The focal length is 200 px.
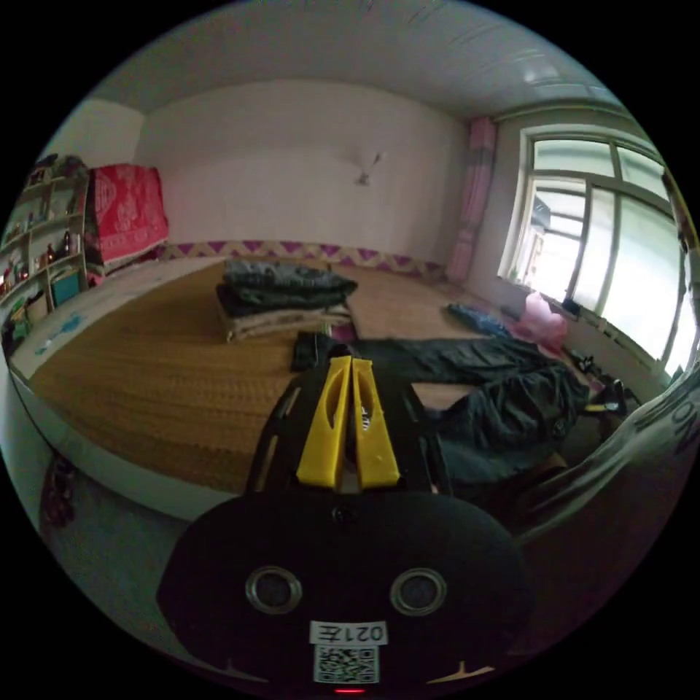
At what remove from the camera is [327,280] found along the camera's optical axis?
739mm

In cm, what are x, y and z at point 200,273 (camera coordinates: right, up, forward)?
(-128.3, 67.2, 135.9)

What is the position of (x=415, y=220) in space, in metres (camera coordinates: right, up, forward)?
(0.829, 1.826, 2.399)

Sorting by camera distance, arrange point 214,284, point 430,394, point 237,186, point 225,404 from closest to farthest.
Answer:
point 225,404 → point 430,394 → point 214,284 → point 237,186

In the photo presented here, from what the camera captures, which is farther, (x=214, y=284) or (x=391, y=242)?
(x=391, y=242)

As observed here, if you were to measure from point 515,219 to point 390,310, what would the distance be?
2273mm

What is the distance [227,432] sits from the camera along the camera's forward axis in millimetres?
320

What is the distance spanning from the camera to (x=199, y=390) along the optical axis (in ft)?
1.261

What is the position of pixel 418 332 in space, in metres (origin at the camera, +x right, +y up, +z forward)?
(0.290, 0.100, 0.899)

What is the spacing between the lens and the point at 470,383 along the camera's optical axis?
2.008 ft

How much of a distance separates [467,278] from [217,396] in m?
3.043

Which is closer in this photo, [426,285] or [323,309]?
[323,309]

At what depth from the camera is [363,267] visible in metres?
2.452

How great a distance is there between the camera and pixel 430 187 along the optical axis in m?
2.127

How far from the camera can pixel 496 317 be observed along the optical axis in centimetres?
161.8

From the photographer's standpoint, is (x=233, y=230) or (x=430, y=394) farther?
(x=233, y=230)

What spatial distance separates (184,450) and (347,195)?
2.863 metres

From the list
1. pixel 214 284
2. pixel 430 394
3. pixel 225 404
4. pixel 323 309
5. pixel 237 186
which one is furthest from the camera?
pixel 237 186

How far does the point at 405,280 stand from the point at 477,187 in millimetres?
1725

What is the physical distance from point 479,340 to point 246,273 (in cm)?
105.6

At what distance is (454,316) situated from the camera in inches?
48.82

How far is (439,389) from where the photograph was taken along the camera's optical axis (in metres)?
0.568

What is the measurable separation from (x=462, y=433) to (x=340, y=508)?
48.4cm
